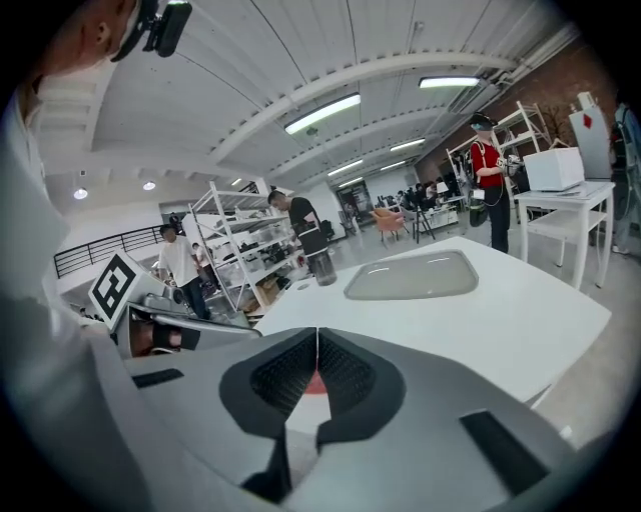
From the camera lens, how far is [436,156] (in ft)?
13.459

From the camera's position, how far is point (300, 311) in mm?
467

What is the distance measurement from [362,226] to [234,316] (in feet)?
15.457

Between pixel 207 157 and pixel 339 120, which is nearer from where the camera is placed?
pixel 207 157

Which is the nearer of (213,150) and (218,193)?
(218,193)

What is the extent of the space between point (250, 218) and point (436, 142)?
644.3 cm

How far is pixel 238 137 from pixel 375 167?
4568 mm

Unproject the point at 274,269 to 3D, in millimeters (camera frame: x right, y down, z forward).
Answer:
(-678, 249, 2259)

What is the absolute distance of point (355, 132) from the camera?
3059 mm

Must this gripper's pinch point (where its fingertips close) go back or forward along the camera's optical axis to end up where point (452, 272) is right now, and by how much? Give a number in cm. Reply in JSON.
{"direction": "forward", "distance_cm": 21.9}

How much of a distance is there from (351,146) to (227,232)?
409.9cm

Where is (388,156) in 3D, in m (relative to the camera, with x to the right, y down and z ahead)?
(2.471, -3.482, 4.615)

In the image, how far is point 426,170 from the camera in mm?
4653

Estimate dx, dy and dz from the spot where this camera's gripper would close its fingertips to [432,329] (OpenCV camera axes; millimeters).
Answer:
(208, 83, 109)

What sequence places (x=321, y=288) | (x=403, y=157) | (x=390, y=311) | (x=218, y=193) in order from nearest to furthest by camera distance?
1. (x=390, y=311)
2. (x=321, y=288)
3. (x=218, y=193)
4. (x=403, y=157)

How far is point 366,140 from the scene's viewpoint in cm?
365.5

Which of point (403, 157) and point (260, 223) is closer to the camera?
point (260, 223)

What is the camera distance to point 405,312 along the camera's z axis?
28.8 cm

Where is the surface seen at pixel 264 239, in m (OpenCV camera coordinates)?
(-0.898, -0.229, 2.416)

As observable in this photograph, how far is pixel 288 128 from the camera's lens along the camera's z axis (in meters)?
1.872

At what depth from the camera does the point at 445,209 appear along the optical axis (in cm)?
274.6

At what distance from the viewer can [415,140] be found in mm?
3590

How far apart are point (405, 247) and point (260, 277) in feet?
8.797

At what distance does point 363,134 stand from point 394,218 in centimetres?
220.6

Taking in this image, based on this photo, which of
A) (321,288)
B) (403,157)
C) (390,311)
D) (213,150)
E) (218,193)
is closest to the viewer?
(390,311)

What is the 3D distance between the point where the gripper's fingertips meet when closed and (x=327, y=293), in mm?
429

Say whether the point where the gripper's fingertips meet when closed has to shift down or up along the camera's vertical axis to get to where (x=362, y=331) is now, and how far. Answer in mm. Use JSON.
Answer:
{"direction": "down", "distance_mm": 111}
